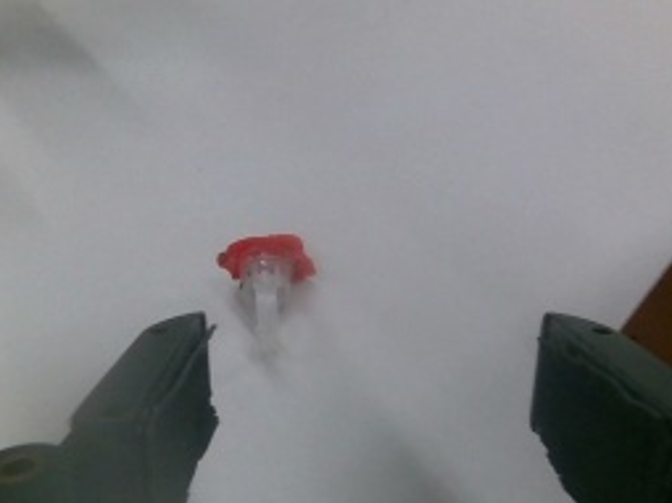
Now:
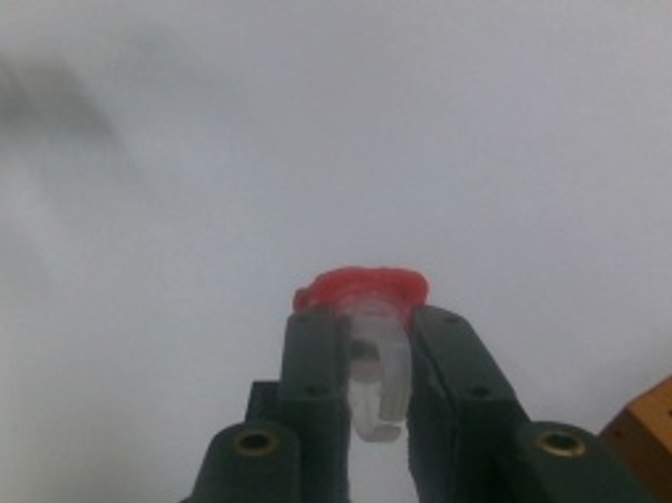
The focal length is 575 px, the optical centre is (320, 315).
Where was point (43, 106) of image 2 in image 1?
[12, 38]
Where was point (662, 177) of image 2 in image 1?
out of view
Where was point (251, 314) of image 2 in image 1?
[256, 220]
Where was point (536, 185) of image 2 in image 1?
[545, 81]
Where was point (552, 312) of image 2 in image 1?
[576, 198]
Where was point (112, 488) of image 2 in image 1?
hidden
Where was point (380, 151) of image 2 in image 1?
[378, 59]
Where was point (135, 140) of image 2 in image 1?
[115, 64]
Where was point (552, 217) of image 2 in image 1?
[565, 110]
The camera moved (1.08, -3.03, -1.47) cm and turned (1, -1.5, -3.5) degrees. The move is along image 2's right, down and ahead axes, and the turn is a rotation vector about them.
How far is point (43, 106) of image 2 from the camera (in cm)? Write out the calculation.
Same point in image 1: (12, 38)
Lens distortion: small
With the camera's turn undone = (12, 38) rotated by (-1, 1.5, 3.5) degrees = (50, 36)
Shift in y = 36 − 106 = -70 px
Pixels from centre = 36 − 315 = -279 px
Depth = (focal length × move down − pixels from centre × move ahead) / shift = (575 × (-3.03) − (-279) × (-1.47)) / (-70) = (-1742.25 − 410.13) / (-70) = -2152.38 / (-70) = 30.7 cm
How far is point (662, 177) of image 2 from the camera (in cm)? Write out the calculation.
Same point in image 1: out of view, so can't triangulate
Depth by eye ≈ 25.3 cm
